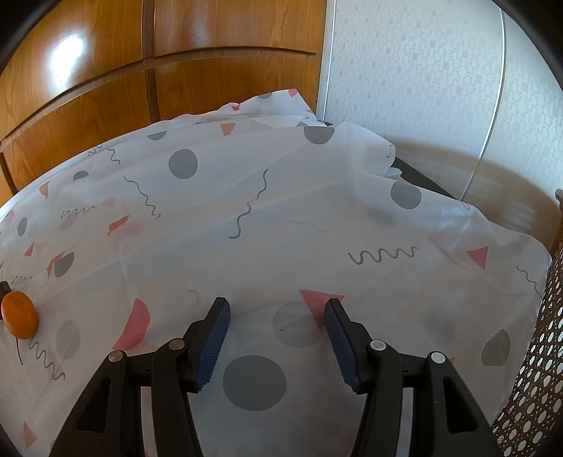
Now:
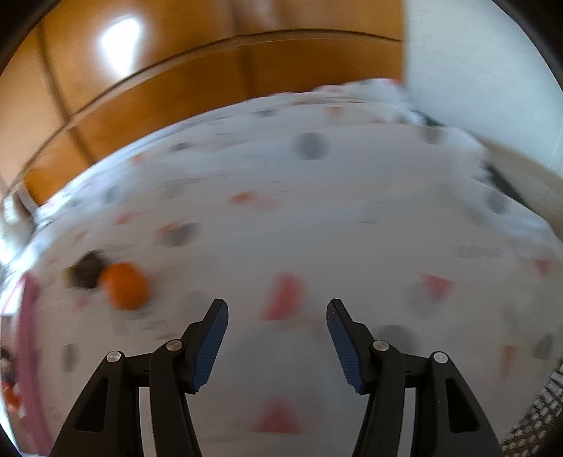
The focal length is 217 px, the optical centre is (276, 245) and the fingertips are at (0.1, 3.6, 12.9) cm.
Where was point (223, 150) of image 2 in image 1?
[109, 176]
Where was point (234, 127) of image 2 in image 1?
[127, 152]
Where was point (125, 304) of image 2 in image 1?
[19, 333]
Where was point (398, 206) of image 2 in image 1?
[276, 216]
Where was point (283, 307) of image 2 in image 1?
[135, 336]
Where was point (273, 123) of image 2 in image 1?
[161, 144]
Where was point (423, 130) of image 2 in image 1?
[313, 131]
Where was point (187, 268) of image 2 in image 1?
[63, 298]
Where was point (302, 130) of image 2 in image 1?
[176, 148]
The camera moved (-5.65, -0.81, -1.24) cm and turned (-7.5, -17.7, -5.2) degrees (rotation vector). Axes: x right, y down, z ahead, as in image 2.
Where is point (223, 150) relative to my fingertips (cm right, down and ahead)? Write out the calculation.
Same point in image 1: (109, 176)
Lens distortion: too large to triangulate
Depth: about 23.0 cm
Right of the camera: about -6.2 cm
Down from the camera: about -11.1 cm
From the fingertips = (right, down, depth) - fingertips = (-6.2, -11.1, 23.0) - (0.1, 3.6, 12.9) = (-6.3, -14.7, 10.1) cm
Between the fingers? no
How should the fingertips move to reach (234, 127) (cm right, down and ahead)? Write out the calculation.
Same point in image 1: (127, 152)
Lens distortion: too large to triangulate
Depth: about 26.3 cm
Right of the camera: about -5.8 cm
Down from the camera: about -16.2 cm
From the fingertips = (right, down, depth) - fingertips = (-5.8, -16.2, 26.3) - (0.1, 3.6, 12.9) = (-5.9, -19.8, 13.4) cm
Between the fingers? no
